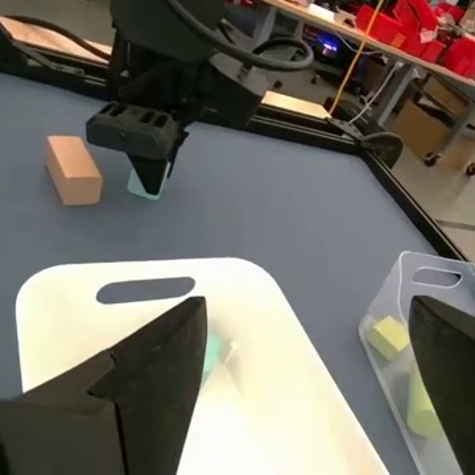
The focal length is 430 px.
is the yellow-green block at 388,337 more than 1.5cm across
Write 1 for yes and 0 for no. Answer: 1
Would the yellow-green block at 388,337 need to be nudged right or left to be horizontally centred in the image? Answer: left
